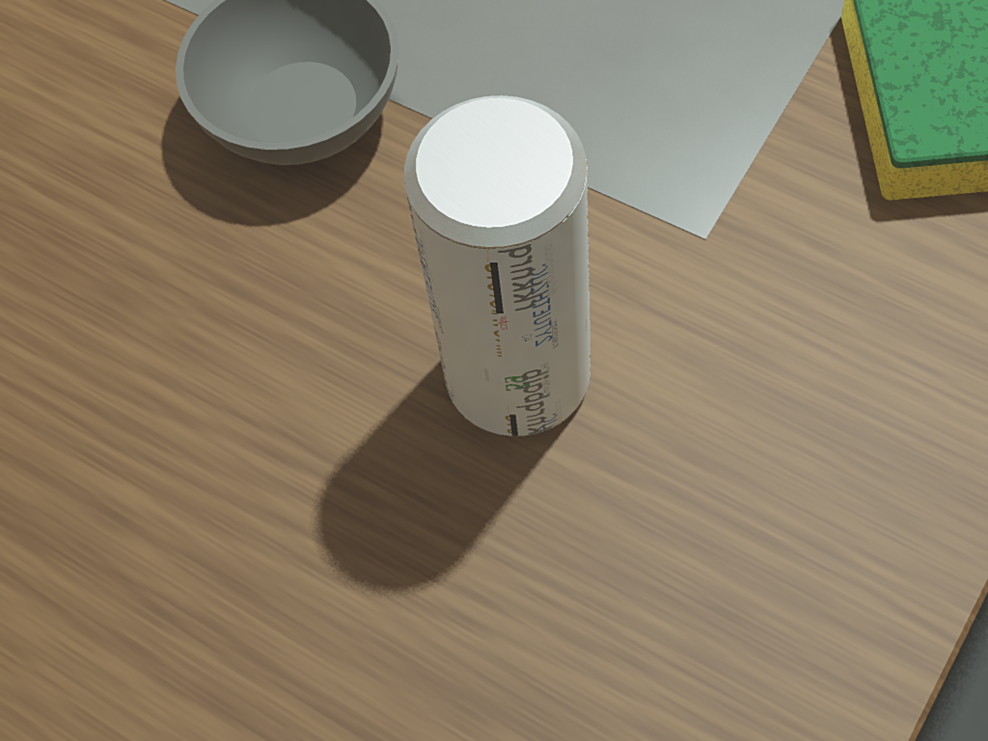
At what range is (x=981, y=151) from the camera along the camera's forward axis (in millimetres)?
541

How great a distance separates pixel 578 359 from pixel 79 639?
0.20 m

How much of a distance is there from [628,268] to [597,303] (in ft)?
0.06

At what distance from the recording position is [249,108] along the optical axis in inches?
23.66

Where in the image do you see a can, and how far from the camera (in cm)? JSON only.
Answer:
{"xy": [505, 260], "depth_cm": 42.0}

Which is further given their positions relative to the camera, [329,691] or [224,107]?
[224,107]

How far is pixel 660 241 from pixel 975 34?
5.70 inches

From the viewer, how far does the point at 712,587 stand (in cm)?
50.0

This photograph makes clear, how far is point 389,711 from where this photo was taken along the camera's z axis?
487 mm

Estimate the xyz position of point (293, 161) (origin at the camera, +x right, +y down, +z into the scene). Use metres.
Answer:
(-0.077, -0.080, 0.565)

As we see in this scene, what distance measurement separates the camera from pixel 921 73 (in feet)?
1.83

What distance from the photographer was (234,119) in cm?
59.5

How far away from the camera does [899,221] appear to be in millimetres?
561

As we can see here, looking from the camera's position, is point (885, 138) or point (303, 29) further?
point (303, 29)

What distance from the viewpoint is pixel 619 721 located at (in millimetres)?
481

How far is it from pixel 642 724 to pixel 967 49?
0.28 m

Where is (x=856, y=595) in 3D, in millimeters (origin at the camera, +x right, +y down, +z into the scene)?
(121, 75, 495)

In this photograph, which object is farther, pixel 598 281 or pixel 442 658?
pixel 598 281
